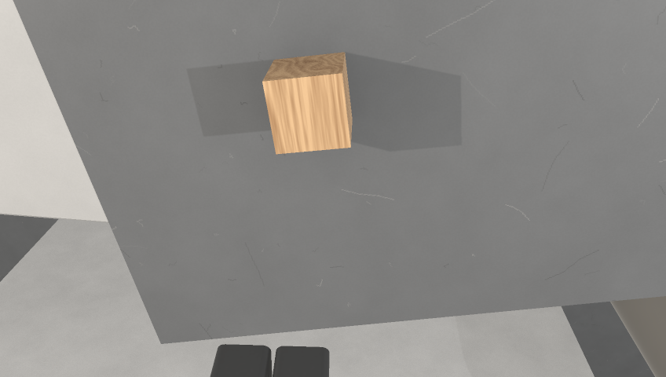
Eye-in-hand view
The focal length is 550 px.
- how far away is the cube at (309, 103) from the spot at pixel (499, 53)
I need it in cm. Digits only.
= 8.3
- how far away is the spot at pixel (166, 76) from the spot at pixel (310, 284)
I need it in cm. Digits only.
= 12.8
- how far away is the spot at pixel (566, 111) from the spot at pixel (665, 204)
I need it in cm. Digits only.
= 7.1
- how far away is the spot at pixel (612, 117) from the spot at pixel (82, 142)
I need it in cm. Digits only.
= 24.0
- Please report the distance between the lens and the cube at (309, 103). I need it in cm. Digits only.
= 20.9
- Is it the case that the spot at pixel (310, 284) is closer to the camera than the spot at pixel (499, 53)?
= No
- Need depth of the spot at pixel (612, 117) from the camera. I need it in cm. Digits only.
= 23.7
